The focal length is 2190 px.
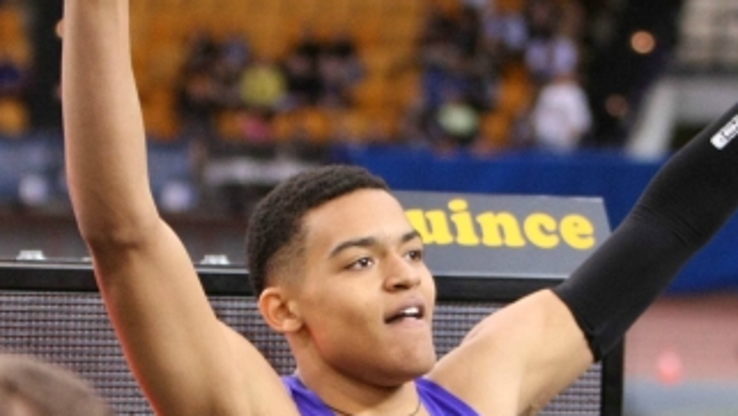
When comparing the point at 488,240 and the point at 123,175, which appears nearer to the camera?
the point at 123,175

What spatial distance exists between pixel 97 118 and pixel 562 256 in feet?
7.14

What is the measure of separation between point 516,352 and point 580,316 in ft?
0.51

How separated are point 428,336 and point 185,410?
1.47 ft

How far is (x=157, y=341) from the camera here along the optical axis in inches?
122

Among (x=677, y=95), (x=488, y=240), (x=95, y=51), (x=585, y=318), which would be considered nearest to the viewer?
(x=95, y=51)

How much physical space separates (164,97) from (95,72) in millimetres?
25132

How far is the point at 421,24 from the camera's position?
1156 inches

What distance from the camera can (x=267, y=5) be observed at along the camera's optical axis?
2943cm

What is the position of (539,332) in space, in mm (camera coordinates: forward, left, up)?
(3662, -284, -207)

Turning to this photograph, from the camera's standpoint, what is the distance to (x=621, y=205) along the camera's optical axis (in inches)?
888

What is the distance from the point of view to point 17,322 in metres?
4.40

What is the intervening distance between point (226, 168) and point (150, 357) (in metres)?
21.7

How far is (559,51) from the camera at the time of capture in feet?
93.0

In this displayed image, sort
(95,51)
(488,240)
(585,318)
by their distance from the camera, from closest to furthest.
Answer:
(95,51) → (585,318) → (488,240)

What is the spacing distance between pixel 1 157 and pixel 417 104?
529 cm

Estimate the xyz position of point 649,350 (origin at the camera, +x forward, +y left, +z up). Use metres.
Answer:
(25.45, -3.25, -1.65)

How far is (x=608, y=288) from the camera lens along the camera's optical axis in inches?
146

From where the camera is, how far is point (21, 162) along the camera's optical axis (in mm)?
24994

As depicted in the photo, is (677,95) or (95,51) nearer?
(95,51)

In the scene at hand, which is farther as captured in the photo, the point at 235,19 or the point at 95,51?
the point at 235,19

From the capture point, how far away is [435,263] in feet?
15.9

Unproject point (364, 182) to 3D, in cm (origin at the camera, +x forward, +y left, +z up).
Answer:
(346, 1, 4)
